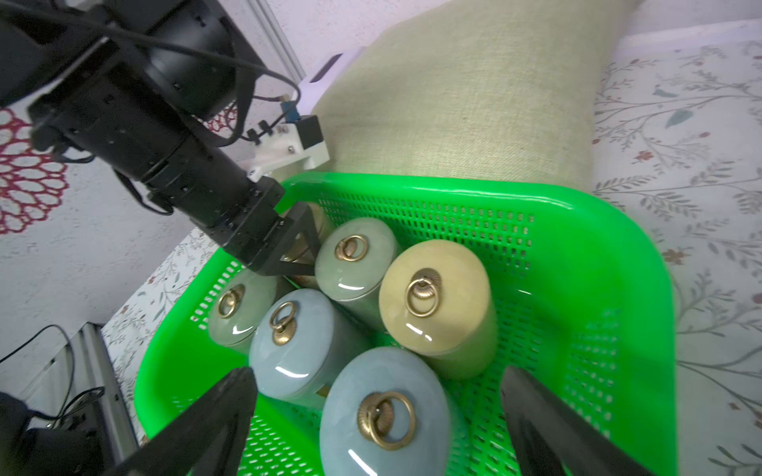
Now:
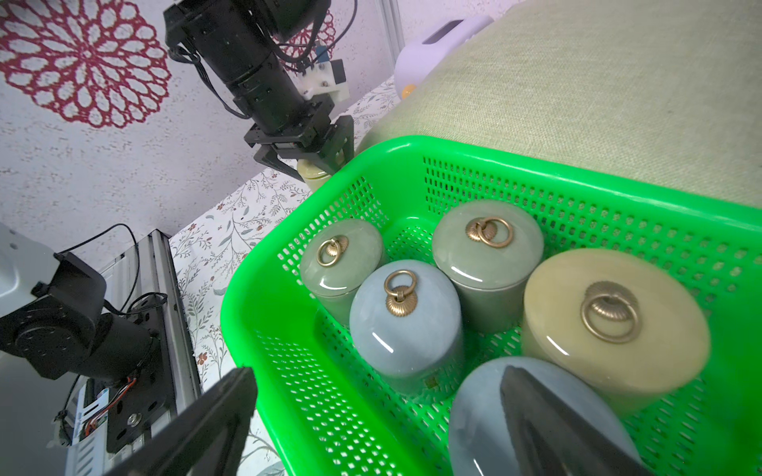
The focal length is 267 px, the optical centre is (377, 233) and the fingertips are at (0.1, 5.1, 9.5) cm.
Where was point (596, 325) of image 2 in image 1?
[415, 306]
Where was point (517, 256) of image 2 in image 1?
[372, 263]
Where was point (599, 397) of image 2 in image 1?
[422, 363]
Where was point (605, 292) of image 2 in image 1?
[418, 278]
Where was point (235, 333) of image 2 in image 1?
[148, 406]
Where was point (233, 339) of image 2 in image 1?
[146, 412]
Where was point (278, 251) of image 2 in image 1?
[191, 313]
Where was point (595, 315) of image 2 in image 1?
[415, 298]
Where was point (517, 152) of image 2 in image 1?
[376, 172]
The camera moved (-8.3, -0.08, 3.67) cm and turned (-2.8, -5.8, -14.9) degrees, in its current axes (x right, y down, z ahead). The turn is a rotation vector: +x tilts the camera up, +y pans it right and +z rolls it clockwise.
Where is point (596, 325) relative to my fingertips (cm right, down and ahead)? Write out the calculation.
In image 1: (415, 306)
Lens distortion: small
Corrected for the turn = (415, 306) rotated by (2.8, 5.8, 14.9) degrees = (423, 304)
Parallax in x = 423 - 596 = -173 px
Pixels from centre = 423 - 377 = 46 px
Depth = (focal length · move right - pixels from centre · move ahead) / parallax = (267 · (-8.3) - 46 · 3.67) / (-173) = (-2216.1 - 168.82) / (-173) = -2384.92 / (-173) = 13.8 cm
Right of the camera ≈ 11.4 cm
Down from the camera ≈ 4.5 cm
Offset = (right, down, depth) - fingertips = (11.4, 4.5, 13.8) - (0.1, 5.1, 9.5) = (11.3, -0.6, 4.3) cm
Between the fingers? no
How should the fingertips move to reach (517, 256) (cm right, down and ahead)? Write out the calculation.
In image 1: (372, 263)
Lens distortion: small
Corrected for the turn = (372, 263) rotated by (2.8, 5.8, 14.9) degrees = (393, 251)
Parallax in x = 393 - 517 = -124 px
Pixels from centre = 393 - 377 = 16 px
Depth = (focal length · move right - pixels from centre · move ahead) / parallax = (267 · (-8.3) - 16 · 3.67) / (-124) = (-2216.1 - 58.72) / (-124) = -2274.82 / (-124) = 18.3 cm
Right of the camera = (x - centre x) · depth / focal length = (517 - 377) · 18.3 / 267 = 9.6 cm
Down from the camera = (y - centre y) · depth / focal length = (256 - 233) · 18.3 / 267 = 1.6 cm
Offset = (right, down, depth) - fingertips = (9.6, 1.6, 18.3) - (0.1, 5.1, 9.5) = (9.5, -3.5, 8.8) cm
Between the fingers? no
